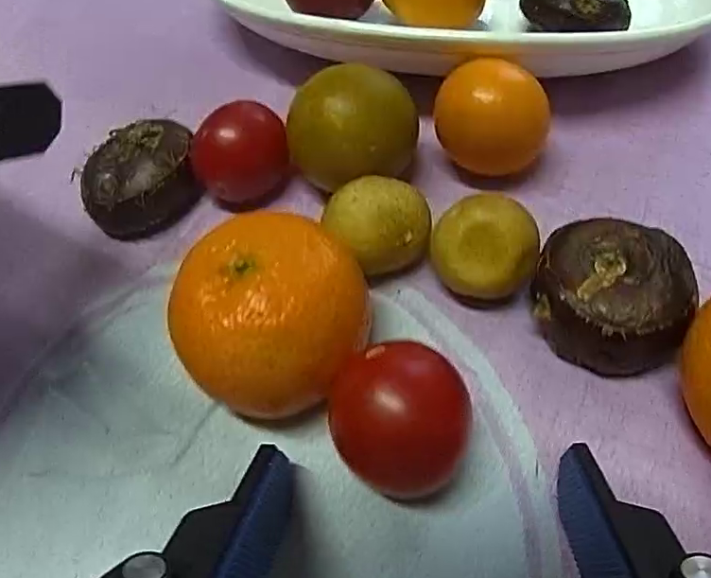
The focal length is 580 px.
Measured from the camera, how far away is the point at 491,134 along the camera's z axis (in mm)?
155

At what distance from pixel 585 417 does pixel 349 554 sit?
62 millimetres

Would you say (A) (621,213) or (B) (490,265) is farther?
(A) (621,213)

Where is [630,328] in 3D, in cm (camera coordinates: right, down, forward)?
(6.1, 0.9, 11.9)

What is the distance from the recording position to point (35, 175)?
0.201 meters

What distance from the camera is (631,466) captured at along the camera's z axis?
4.56 inches

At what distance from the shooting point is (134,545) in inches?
4.63

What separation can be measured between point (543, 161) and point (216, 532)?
14.5 centimetres

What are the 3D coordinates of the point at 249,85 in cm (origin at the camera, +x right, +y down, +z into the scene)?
(-4.3, -7.9, 21.7)

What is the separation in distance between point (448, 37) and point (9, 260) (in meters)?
0.160

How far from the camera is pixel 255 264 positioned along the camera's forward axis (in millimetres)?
117

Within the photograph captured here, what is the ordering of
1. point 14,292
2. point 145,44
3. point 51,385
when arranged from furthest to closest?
point 145,44 > point 14,292 > point 51,385

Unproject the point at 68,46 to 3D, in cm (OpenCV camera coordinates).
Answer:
(-15.5, -12.7, 26.3)

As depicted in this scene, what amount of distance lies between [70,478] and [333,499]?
6.8cm

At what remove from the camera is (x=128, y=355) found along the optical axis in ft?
0.487

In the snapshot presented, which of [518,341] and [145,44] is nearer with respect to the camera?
[518,341]

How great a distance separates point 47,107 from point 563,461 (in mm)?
144

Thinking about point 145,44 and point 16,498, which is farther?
point 145,44

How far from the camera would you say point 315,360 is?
11.5 centimetres

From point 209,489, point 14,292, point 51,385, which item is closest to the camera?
point 209,489

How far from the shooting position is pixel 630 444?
0.391 feet

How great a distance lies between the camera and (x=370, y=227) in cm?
14.0

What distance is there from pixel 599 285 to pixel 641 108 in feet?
0.348
